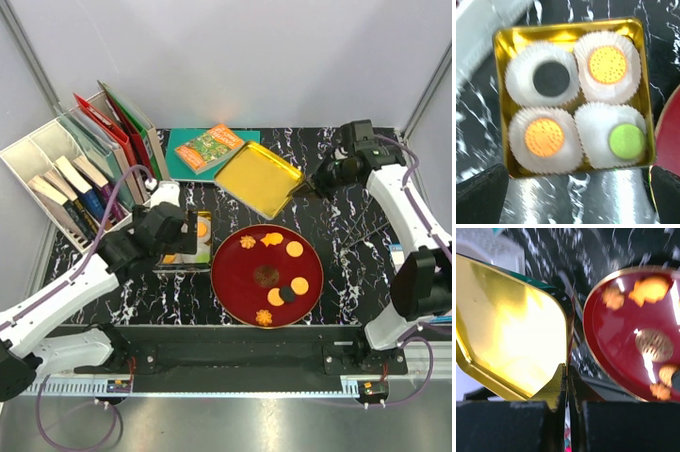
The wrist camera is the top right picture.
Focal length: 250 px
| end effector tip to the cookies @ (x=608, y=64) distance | 198 mm |
